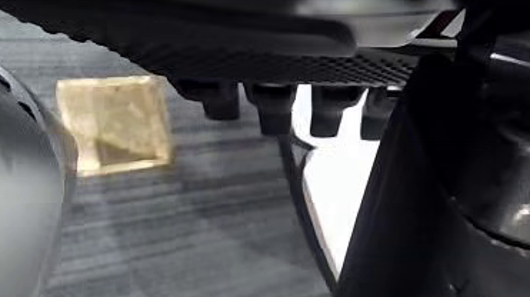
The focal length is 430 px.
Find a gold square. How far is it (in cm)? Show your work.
Position in the image: (113, 123)
Edge pixels: (106, 78), (122, 172)
Apparent span = √((122 − 106)² + (172 − 78)²) = 95 px
Real span ≈ 13.0 cm
Distance = focal length × real span / apparent span = 430 × 13.0 / 95 = 58.8 cm
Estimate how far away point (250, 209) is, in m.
0.676
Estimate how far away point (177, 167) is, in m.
0.625
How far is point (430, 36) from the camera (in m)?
0.064
